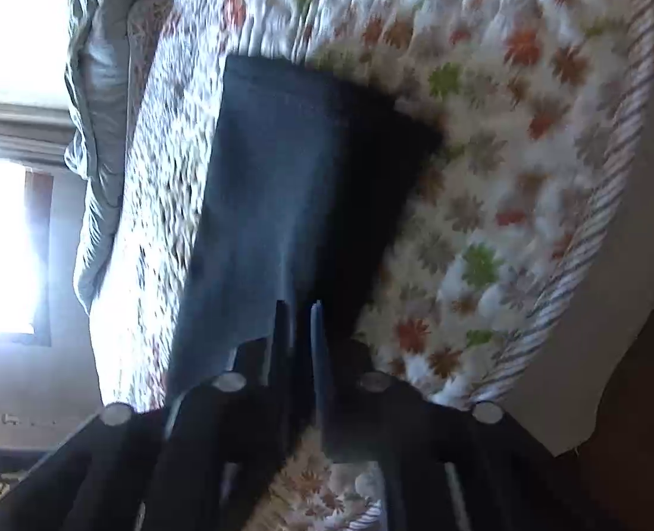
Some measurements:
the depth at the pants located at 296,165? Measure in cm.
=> roughly 14.5cm
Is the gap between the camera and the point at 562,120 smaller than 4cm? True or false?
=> false
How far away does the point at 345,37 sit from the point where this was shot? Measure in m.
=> roughly 0.146m
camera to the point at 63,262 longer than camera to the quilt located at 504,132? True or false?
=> true
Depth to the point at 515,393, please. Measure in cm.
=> roughly 10.4cm
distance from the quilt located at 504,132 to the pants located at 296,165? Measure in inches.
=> roughly 3.3in
